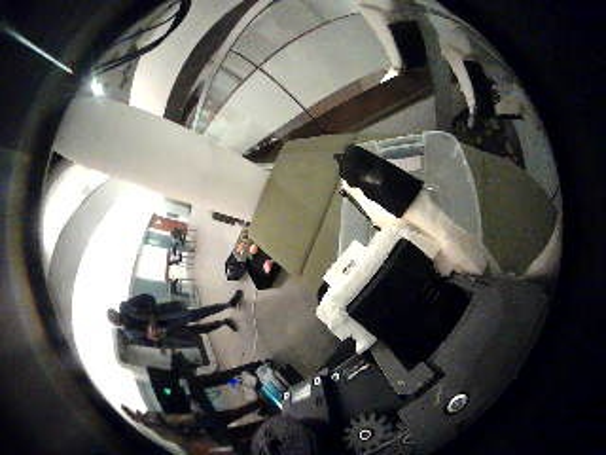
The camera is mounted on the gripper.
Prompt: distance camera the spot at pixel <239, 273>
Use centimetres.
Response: 176 cm

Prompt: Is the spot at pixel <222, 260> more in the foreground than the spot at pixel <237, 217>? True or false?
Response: false

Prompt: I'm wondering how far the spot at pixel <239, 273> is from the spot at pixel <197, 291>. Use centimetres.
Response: 280 cm

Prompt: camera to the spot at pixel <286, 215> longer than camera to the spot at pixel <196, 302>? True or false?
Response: false

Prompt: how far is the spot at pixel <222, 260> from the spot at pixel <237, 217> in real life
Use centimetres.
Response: 154 cm

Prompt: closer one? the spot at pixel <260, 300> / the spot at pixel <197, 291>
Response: the spot at pixel <260, 300>

